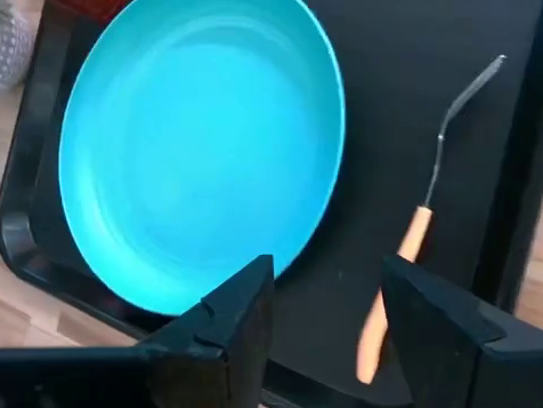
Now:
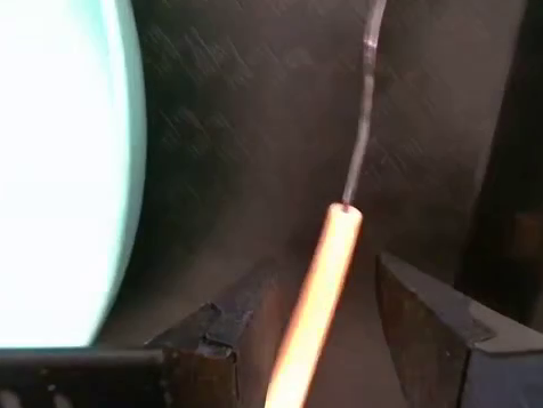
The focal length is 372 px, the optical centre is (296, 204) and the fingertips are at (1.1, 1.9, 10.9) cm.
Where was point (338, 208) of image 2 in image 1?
[423, 206]
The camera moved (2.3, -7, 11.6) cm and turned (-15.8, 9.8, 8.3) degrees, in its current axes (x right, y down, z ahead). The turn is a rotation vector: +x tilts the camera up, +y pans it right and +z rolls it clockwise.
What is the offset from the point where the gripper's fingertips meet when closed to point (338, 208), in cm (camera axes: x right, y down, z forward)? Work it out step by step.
Match in image 1: (423, 206)
Lens distortion: small
With the camera's turn undone = (423, 206) rotated by (15.8, -9.8, -8.3) degrees = (350, 89)
Disparity in y = 89 - 208 = -119 px
Pixels from centre = 89 - 204 = -115 px
Depth = (focal length * move down - pixels from centre * move ahead) / disparity = (372 * (-7) - (-115) * 11.6) / (-119) = (-2604 - (-1334)) / (-119) = -1270 / (-119) = 10.7 cm
Right of the camera = (x - centre x) * depth / focal length = (338 - 296) * 10.7 / 372 = 1.2 cm
Down from the camera = (y - centre y) * depth / focal length = (208 - 204) * 10.7 / 372 = 0.1 cm
Offset = (right, down, depth) - fingertips = (1.2, 0.1, 10.7) - (1.1, 1.9, 10.9) = (0.1, -1.8, -0.2) cm
Is that point where the fingertips would close? maybe
